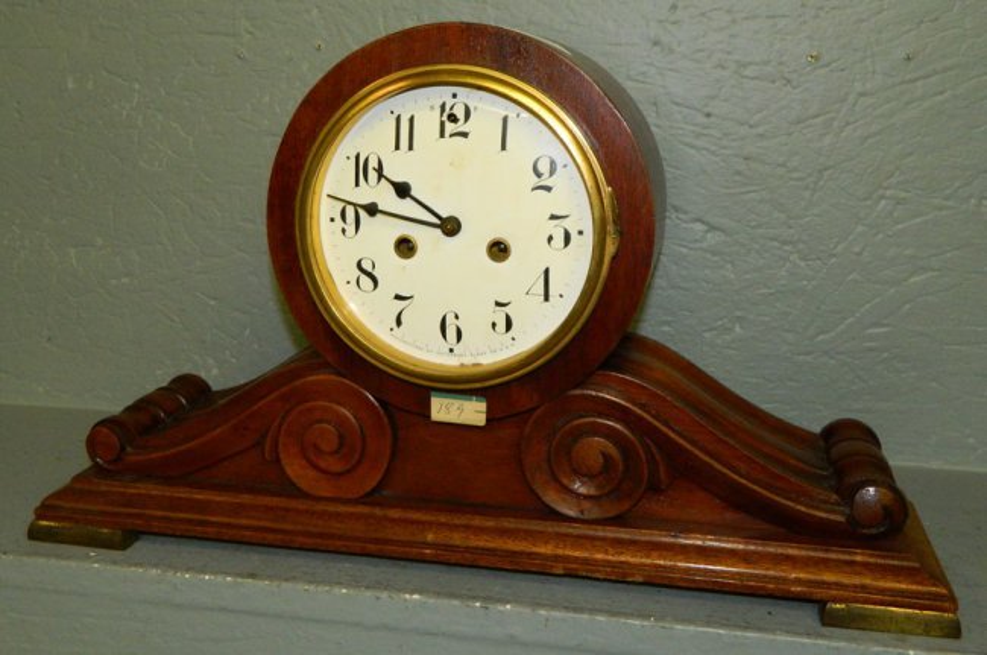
What's the z-distance of the brass bezel from the camera? [cm]
92.0

Please compute the straight-line distance between the scroll carving @ x=245, y=421 and the wooden clock case @ x=545, y=433. [cm]
16.0

From the camera, how far is the brass foot @ x=892, y=620? [cm]
87.6

